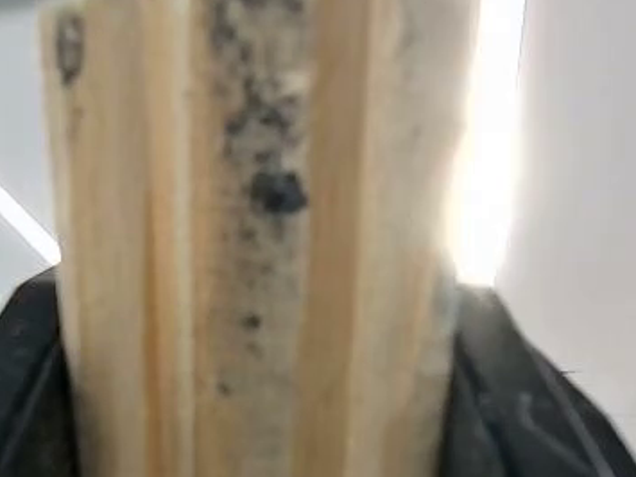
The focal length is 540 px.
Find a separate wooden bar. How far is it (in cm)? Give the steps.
Pixel: (257, 124)
Edge pixels: (60, 272), (448, 272)
Span in pixels = 448 - 60 = 388 px
Physical span: about 4.5 cm
Depth = focal length * physical span / span in pixels = 540 * 4.5 / 388 = 6.3 cm
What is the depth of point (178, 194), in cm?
6.0
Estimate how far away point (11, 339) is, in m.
0.064
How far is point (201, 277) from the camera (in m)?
0.061
